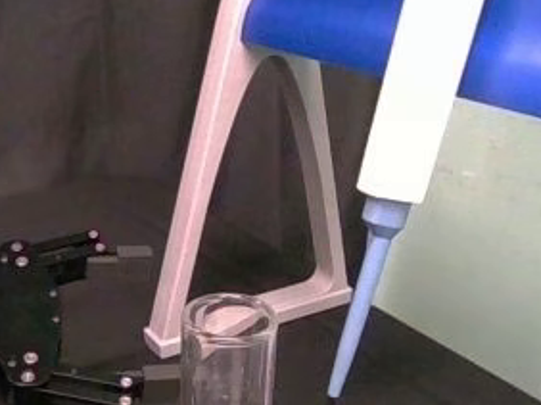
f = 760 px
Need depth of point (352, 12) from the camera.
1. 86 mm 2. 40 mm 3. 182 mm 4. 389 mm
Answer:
4
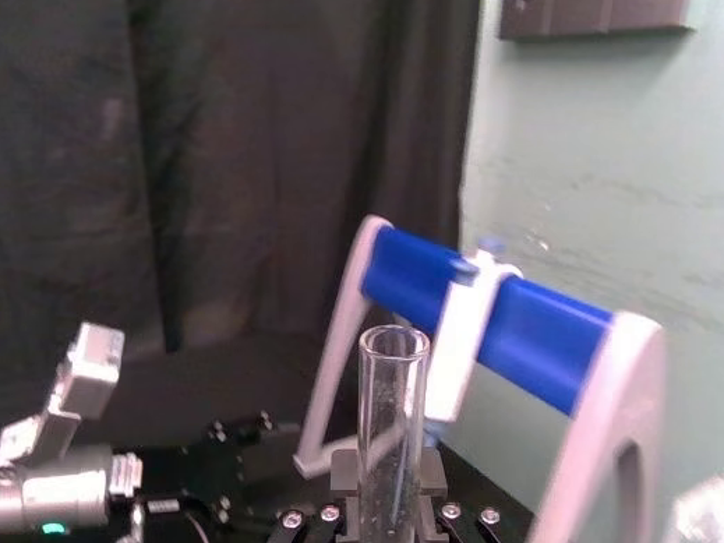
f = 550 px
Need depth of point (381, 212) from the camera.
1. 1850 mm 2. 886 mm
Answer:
2
